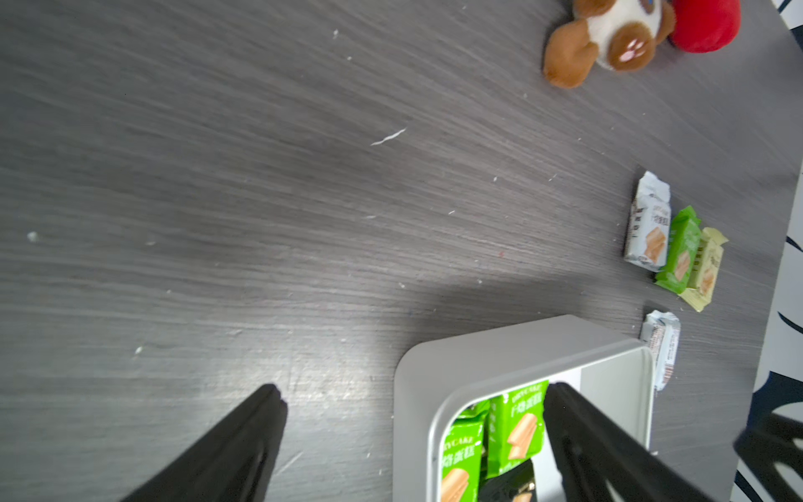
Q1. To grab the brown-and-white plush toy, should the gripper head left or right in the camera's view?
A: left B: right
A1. B: right

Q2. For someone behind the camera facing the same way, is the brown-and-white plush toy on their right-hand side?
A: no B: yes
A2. B: yes

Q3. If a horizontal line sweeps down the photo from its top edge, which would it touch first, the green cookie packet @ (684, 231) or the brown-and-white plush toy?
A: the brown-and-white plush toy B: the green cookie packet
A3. A: the brown-and-white plush toy

